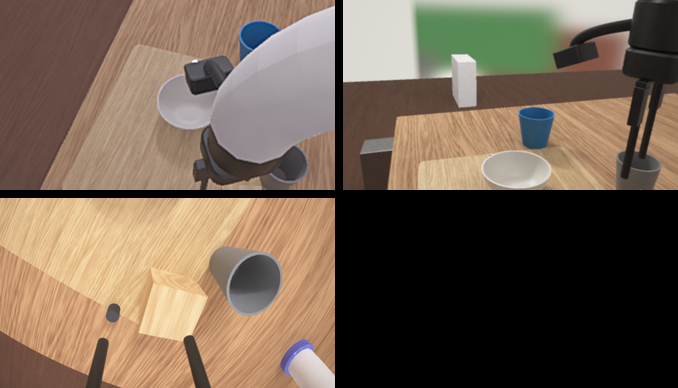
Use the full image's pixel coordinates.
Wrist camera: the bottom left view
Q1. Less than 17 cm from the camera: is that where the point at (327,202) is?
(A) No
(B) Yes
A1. (A) No

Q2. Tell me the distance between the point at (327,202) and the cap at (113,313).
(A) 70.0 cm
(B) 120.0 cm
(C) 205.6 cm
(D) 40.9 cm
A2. (D) 40.9 cm

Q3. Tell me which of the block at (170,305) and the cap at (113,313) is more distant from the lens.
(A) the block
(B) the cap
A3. (B) the cap

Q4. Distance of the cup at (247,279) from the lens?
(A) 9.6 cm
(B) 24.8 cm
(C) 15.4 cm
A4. (B) 24.8 cm

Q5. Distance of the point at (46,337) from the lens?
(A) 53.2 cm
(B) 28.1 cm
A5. (B) 28.1 cm

